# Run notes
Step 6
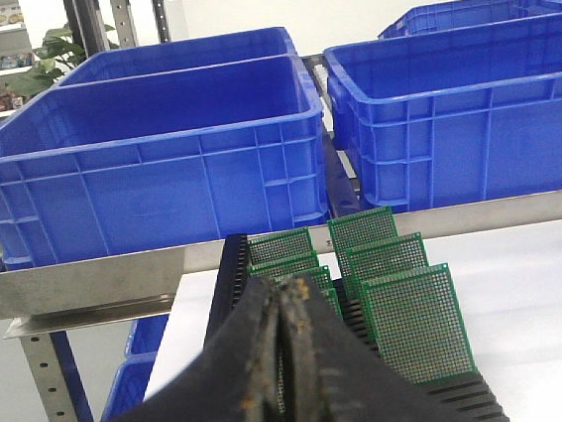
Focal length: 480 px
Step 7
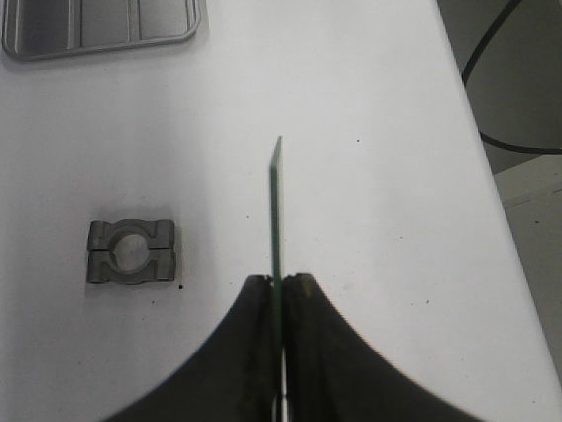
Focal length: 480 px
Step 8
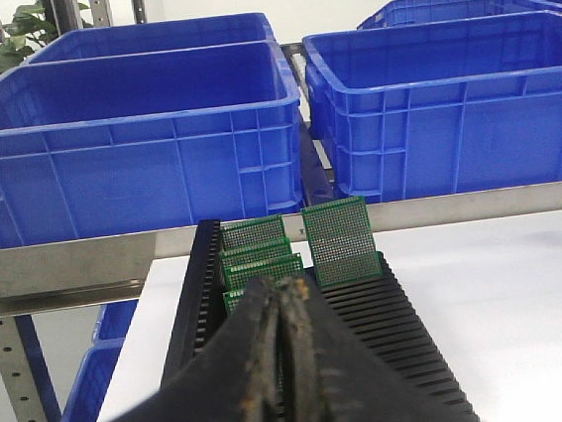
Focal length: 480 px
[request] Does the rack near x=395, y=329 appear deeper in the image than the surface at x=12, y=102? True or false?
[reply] False.
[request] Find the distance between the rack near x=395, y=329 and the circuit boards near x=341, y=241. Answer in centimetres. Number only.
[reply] 10.0
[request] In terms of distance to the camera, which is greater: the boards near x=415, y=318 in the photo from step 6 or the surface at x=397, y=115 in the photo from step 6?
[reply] surface at x=397, y=115 in the photo from step 6
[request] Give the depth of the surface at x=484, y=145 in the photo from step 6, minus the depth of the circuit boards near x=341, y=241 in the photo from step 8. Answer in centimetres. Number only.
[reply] 12.2
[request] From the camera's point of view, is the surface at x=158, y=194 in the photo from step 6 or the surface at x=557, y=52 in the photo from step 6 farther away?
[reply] surface at x=557, y=52 in the photo from step 6
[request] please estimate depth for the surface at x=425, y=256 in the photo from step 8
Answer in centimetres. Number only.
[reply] 53.7
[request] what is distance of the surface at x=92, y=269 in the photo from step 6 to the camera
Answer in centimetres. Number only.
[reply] 60.7
